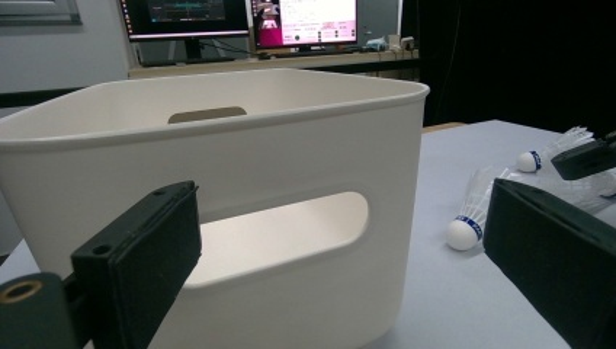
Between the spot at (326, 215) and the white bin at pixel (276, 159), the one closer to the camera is the white bin at pixel (276, 159).
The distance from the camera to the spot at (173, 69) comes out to 1.299 m.
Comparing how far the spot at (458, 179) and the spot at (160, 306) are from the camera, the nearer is the spot at (160, 306).
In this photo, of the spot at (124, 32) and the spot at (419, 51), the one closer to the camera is the spot at (124, 32).
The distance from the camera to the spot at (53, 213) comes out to 0.101 m.
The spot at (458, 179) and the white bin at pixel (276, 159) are 0.356 m apart.
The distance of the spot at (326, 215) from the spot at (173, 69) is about 1.244 m.
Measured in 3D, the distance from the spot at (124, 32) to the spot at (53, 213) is 1.569 m.
